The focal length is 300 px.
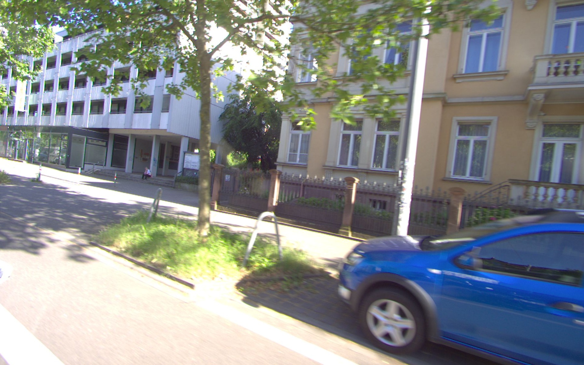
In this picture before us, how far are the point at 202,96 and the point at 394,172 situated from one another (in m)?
8.72

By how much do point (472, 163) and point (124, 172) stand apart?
32.3 metres

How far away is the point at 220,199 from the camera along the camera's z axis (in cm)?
1361

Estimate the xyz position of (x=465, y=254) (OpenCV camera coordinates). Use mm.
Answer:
(1563, 561, 2728)

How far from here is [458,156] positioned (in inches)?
475

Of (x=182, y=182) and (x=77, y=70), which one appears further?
(x=182, y=182)

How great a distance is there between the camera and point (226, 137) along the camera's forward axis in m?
26.8

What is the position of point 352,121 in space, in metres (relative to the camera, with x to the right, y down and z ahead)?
(0.73, -0.83, 3.71)

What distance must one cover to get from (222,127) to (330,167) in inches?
712

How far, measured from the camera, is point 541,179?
10679mm

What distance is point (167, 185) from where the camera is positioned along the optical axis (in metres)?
23.1

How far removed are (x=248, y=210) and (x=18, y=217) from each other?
6.76m

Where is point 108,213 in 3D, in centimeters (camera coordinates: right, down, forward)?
(-537, 65, 870)

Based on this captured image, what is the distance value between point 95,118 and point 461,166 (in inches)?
1295

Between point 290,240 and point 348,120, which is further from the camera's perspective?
point 290,240

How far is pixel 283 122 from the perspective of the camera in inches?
597

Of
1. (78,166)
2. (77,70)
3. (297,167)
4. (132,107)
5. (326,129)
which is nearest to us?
(77,70)

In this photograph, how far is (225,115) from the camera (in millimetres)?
26950

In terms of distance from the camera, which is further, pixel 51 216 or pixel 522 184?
pixel 522 184

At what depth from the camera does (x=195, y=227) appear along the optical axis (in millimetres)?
6064

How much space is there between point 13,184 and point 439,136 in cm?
1869

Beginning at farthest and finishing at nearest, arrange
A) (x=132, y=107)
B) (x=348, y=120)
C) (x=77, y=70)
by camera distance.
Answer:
1. (x=132, y=107)
2. (x=77, y=70)
3. (x=348, y=120)

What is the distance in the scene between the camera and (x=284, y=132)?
1515cm
